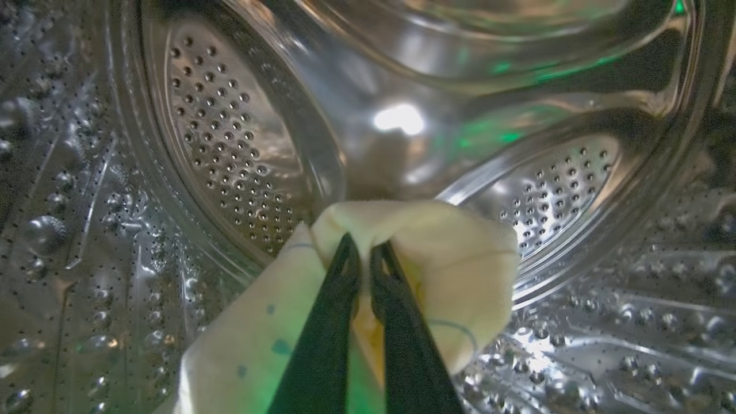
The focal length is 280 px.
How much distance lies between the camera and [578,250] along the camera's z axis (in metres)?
0.270

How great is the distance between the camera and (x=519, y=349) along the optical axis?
273mm

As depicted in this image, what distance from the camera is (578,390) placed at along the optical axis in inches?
8.70

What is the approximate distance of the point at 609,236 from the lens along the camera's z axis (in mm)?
257

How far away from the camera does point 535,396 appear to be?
23.9 cm
